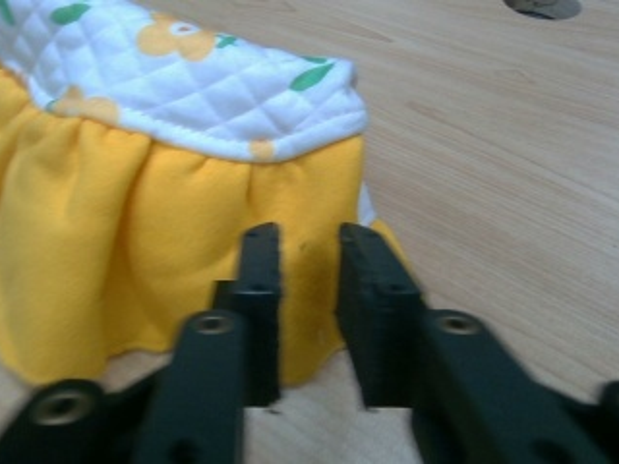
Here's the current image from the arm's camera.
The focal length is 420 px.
> Which has the larger distance to the camera, point (494,132) or point (74,105)?
1) point (74,105) 2) point (494,132)
2
> How much distance lies between point (552,58) and point (385,221), point to point?
1) 62.1 cm 2) 8.8 cm 3) 16.9 cm 4) 32.4 cm
3
> How far does point (385,221) lie from the point of view of this shot?
1) 18.0 cm 2) 33.7 cm
1
> Estimate how far from the lens point (552,58) is.
1) 55.7 cm 2) 17.8 cm 3) 26.1 cm 4) 38.1 cm
3
> So how far away from us is point (401,82) in this picture?
1) 24.1 cm 2) 47.6 cm
1
> Who's closer to the camera, point (310,383) or point (600,240)?
1) point (310,383) 2) point (600,240)
1
